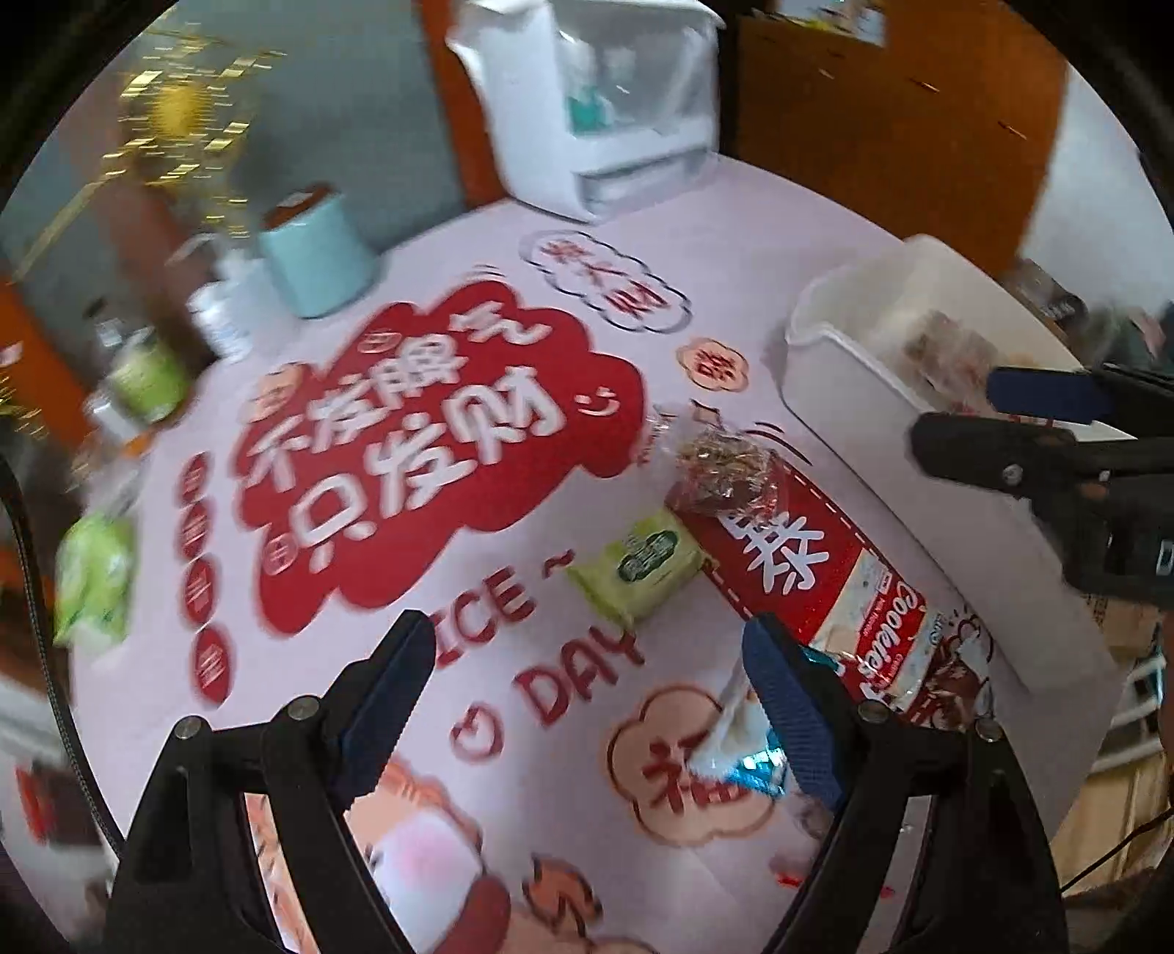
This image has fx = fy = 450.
Q: Let me know the length of the green packet at (637, 571). [cm]
A: 6.2 cm
Q: How about the green packet at (637, 571), does it exceed 9 cm across?
A: nope
Q: Tell me how far into the scene the green packet at (637, 571) sits, measured from the camera. [cm]
A: 22.6 cm
